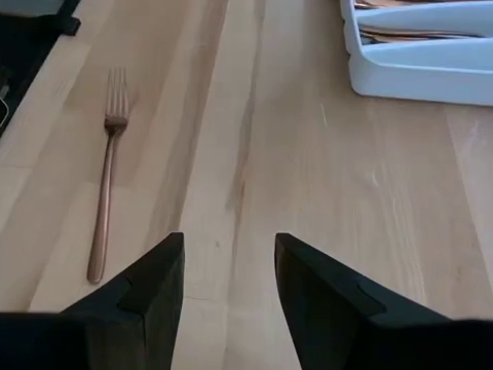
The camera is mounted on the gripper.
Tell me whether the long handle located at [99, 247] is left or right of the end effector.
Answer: The answer is left.
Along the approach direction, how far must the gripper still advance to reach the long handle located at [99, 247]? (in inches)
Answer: Around 5.0 in to go.
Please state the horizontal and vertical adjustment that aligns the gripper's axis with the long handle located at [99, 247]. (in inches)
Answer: It's 3.5 in to the left and 3.0 in down in the gripper's frame.
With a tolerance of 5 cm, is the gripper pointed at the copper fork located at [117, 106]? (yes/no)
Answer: No.
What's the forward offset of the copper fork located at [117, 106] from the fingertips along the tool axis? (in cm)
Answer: Approximately 23.9 cm.
